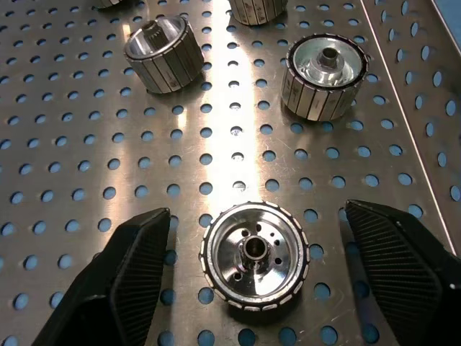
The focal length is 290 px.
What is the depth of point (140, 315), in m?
0.074
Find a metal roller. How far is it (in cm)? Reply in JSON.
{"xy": [327, 66], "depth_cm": 11.9}
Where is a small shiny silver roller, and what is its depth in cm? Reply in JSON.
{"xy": [250, 12], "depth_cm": 16.0}
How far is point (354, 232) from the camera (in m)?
0.103
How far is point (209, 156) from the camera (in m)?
0.132
